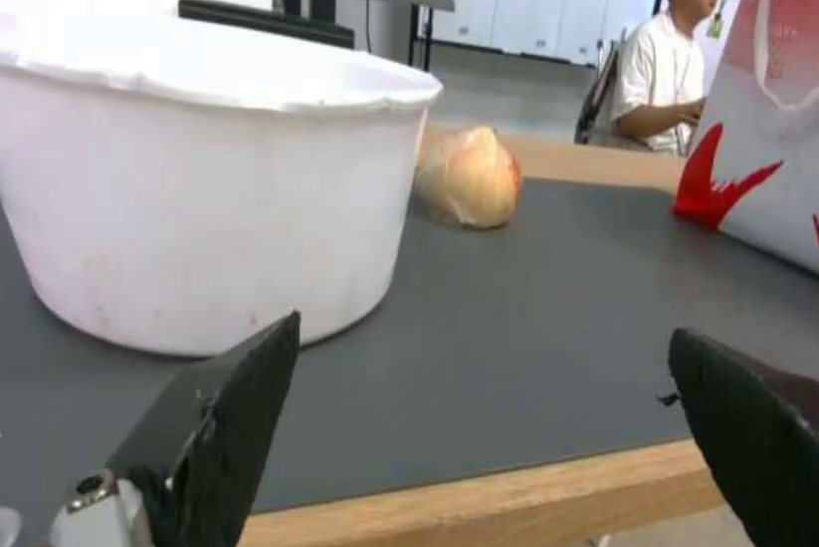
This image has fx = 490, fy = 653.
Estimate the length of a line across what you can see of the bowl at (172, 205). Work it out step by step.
True size ≈ 20.7 cm
Edge pixels: (144, 350), (208, 23)
Apparent size = √((208 − 144)² + (350 − 23)²) = 333 px
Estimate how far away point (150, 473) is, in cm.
7.7
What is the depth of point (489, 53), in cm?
292.6
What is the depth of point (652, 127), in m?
1.949
